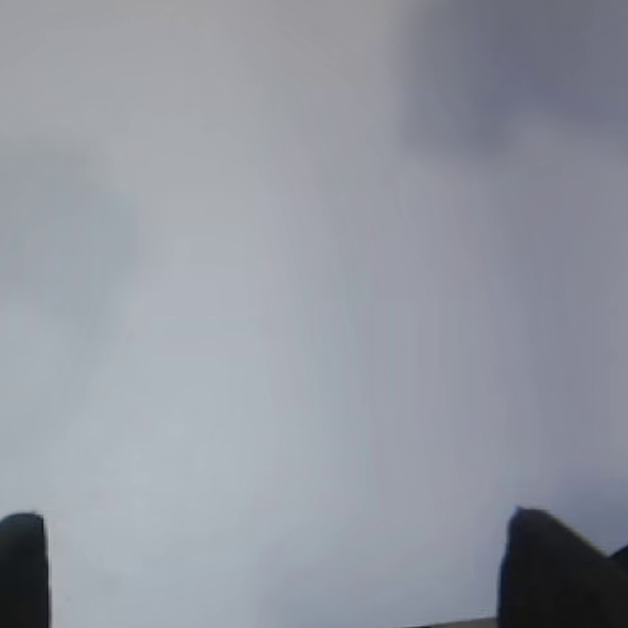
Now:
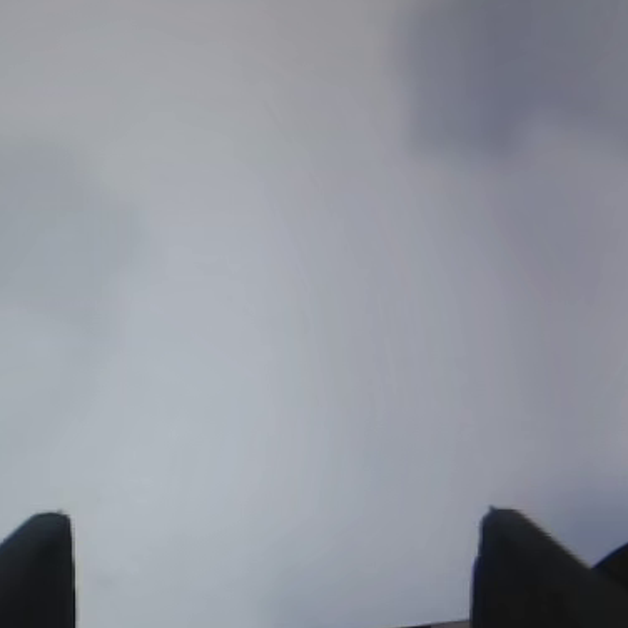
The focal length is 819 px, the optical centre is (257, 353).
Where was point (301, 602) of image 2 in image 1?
[302, 603]
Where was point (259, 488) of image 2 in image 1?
[260, 488]
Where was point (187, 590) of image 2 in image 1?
[188, 591]
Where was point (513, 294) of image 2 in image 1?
[516, 294]
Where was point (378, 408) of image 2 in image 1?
[379, 408]
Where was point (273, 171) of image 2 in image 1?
[274, 170]
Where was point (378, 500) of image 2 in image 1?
[379, 500]
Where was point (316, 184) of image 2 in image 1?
[318, 183]
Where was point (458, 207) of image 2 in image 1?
[460, 207]
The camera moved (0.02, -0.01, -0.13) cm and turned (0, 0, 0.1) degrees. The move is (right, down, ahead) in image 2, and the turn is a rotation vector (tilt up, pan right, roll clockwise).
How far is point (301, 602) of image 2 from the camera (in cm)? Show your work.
Same point in image 1: (302, 603)
Lens distortion: small
Corrected for the turn = (302, 603) rotated by (0, 0, -0.1) degrees = (302, 603)
Shift in x = 302 - 301 = 1 px, too small to triangulate
Depth by eye ≈ 32.2 cm
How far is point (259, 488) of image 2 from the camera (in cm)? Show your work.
Same point in image 1: (260, 488)
Lens distortion: small
Corrected for the turn = (260, 488) rotated by (0, 0, -0.1) degrees = (260, 488)
Shift in x = 260 - 259 = 1 px, too small to triangulate
Depth by eye ≈ 31.7 cm
